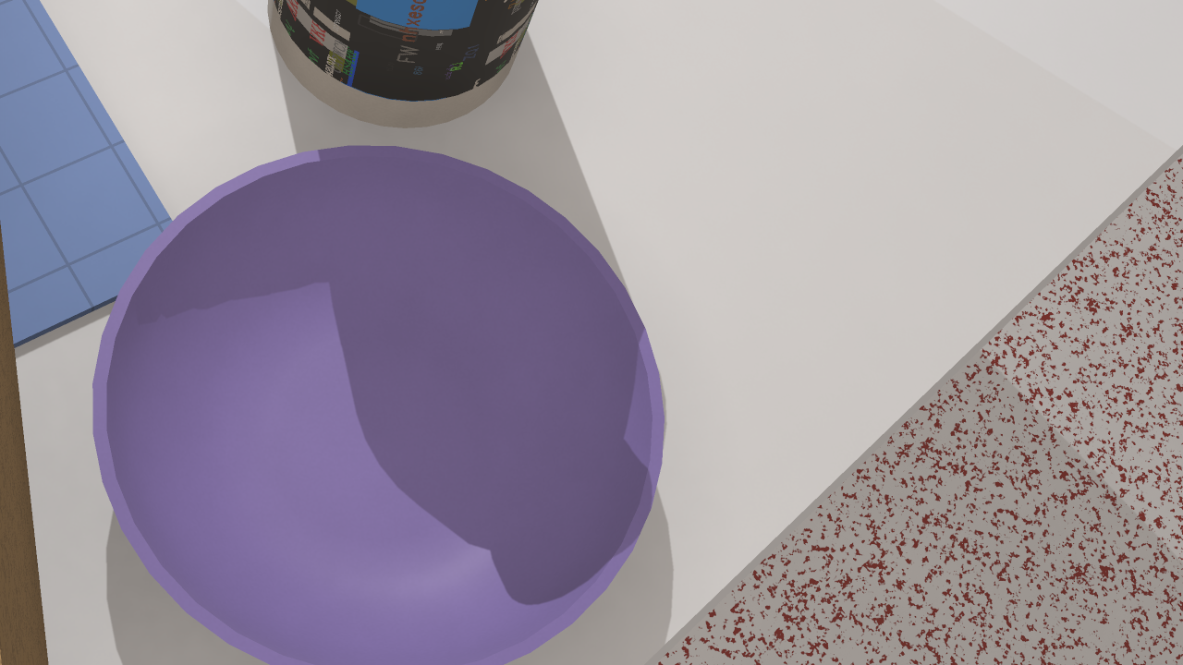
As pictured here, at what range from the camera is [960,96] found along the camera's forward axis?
495 millimetres

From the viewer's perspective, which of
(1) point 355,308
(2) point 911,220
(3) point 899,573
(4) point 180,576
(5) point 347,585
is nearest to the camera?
(4) point 180,576

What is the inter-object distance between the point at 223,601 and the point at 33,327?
85 millimetres

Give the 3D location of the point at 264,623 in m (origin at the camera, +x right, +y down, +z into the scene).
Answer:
(-0.073, 0.065, 0.375)

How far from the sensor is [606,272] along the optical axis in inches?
16.27

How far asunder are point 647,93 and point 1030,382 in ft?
3.40

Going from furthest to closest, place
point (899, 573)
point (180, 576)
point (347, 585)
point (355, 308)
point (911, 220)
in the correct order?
point (899, 573)
point (911, 220)
point (355, 308)
point (347, 585)
point (180, 576)

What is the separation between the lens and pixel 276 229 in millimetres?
411

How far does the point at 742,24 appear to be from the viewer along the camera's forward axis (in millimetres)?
486

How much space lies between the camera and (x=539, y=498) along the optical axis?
412mm

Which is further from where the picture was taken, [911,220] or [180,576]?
[911,220]

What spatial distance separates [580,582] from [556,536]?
0.02 meters

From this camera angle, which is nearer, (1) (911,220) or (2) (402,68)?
(2) (402,68)

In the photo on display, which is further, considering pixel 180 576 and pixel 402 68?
pixel 402 68

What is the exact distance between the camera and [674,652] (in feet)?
4.19

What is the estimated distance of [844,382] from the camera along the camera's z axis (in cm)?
45.2

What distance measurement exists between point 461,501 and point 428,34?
11.3 centimetres

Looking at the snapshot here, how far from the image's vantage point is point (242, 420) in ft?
1.33

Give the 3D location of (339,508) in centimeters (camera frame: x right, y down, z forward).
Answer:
(-6.0, 4.2, 40.3)

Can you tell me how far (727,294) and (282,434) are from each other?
12.6 cm

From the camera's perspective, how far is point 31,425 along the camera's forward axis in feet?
1.30

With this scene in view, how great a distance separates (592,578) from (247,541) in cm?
8.1

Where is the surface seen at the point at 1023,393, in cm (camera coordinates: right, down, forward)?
(36.7, 5.2, 143.1)
